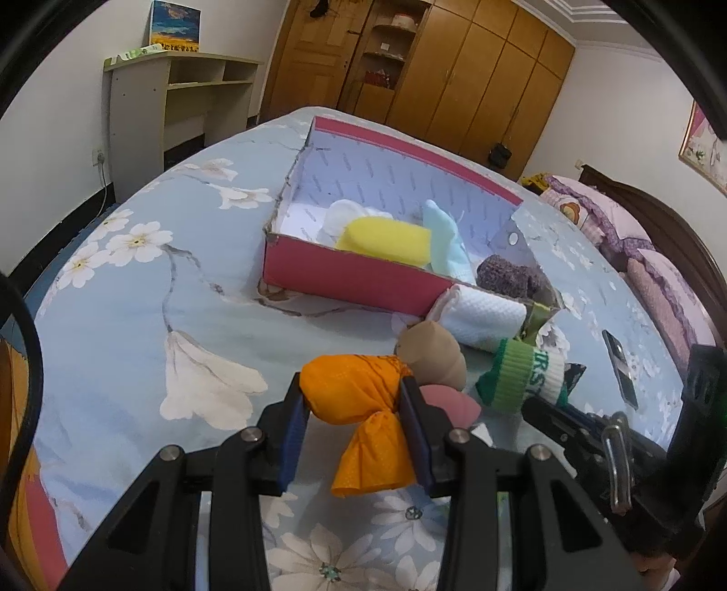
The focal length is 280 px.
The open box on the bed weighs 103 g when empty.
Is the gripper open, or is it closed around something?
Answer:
Closed around an orange cloth
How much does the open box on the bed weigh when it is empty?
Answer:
The open box weighs 103 g when empty.
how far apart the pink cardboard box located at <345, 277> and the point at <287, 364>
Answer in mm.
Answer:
about 70 mm
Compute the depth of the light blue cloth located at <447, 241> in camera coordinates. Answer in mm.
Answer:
about 222 mm
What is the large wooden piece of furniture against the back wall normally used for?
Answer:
Storing clothes and belongings
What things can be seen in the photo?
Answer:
Bed, open box, rolled socks and cloths, phone, pillows, desk, wardrobe, pictures, gripper
